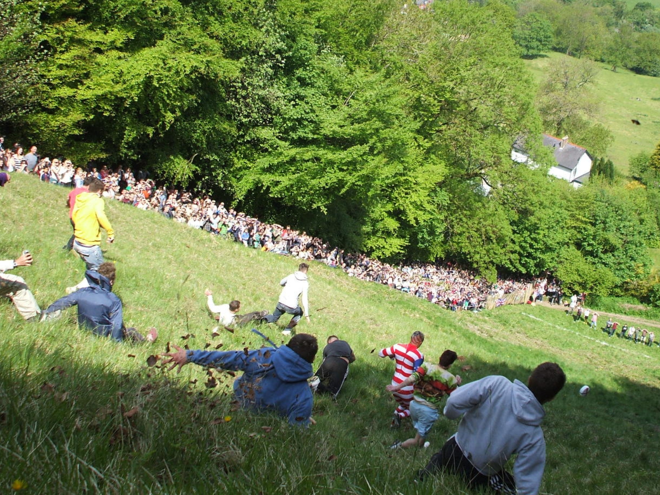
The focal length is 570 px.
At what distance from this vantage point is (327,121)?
33113 millimetres

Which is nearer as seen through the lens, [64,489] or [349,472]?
[64,489]

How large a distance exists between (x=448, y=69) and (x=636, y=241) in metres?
39.1

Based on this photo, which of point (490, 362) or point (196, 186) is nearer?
point (490, 362)

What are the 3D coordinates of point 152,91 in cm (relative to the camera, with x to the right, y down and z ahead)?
(-843, -743, 2753)

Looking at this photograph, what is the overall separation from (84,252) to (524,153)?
41.1m

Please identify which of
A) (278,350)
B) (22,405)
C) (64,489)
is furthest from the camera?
(278,350)

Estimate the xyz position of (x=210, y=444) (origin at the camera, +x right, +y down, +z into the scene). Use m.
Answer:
(-0.81, 1.32, 3.88)

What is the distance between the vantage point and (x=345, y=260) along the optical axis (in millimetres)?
35113

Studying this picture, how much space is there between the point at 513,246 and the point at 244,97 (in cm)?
3060

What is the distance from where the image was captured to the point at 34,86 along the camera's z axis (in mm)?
24687

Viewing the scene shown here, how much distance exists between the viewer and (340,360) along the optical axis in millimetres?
9296

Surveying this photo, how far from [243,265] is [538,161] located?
30758 mm

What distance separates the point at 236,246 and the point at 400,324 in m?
7.34

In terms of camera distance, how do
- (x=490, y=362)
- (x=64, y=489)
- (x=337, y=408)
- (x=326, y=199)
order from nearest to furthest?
(x=64, y=489)
(x=337, y=408)
(x=490, y=362)
(x=326, y=199)

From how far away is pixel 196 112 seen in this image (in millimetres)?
31227

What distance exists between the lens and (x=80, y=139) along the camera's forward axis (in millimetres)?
28286

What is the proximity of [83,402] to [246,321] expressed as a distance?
7958mm

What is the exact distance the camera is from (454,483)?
413cm

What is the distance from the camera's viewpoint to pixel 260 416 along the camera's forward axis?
5092 millimetres

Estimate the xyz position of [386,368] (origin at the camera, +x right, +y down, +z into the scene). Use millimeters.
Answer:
(1280, 2721, 12818)

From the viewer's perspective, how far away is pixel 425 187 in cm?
3748

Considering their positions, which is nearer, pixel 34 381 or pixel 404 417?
pixel 34 381
